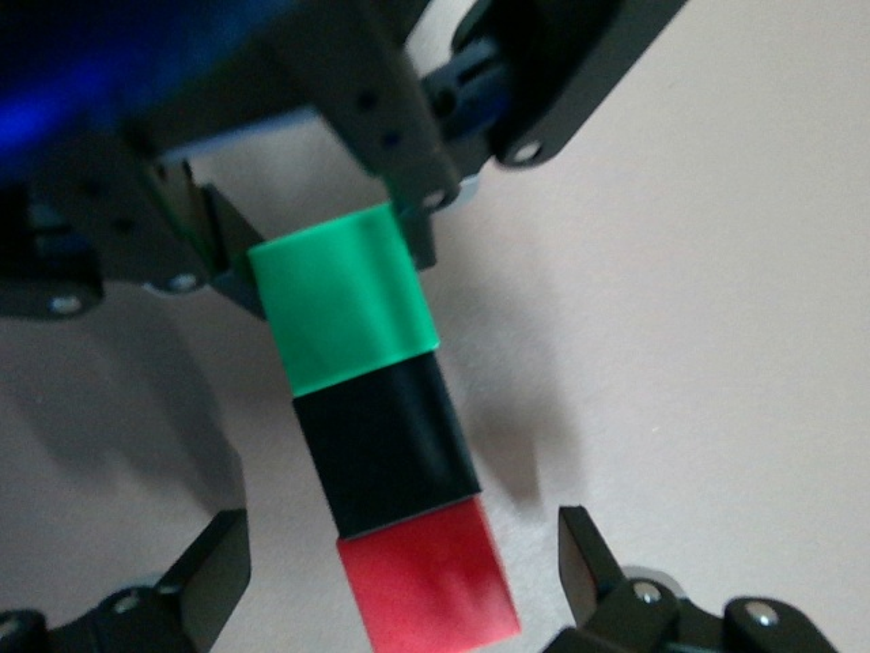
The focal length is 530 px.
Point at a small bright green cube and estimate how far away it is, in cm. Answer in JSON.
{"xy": [341, 299], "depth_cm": 13.0}
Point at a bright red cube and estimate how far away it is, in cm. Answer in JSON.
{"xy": [428, 587], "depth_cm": 13.2}
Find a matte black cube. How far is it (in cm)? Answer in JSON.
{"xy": [386, 442], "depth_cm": 13.0}
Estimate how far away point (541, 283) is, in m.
0.165
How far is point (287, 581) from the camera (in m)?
0.160
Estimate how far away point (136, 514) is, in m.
0.157
